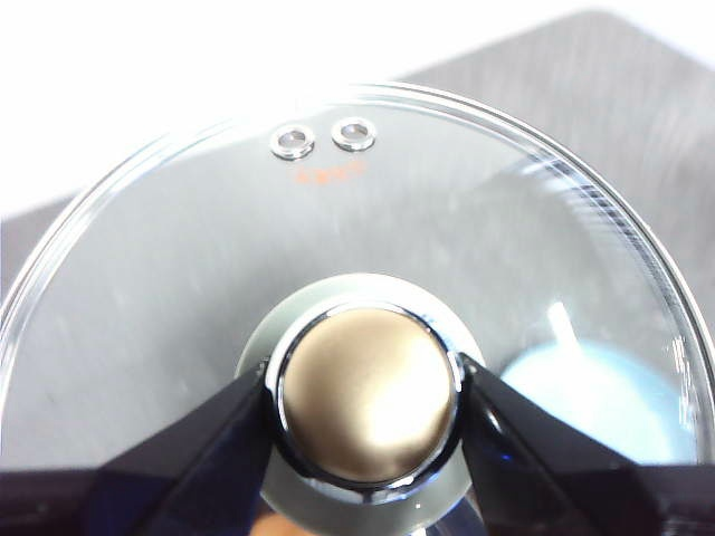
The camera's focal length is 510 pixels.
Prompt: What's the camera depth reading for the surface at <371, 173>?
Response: Roughly 26.9 inches.

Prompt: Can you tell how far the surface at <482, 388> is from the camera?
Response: It's roughly 4.2 inches from the lens.

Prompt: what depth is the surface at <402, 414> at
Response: The depth is 4.0 inches.

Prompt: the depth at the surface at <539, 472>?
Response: About 3.2 inches from the camera.

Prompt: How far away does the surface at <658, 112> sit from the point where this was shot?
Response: It's roughly 29.5 inches from the lens.

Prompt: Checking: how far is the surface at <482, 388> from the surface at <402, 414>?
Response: Estimated: 0.7 inches.

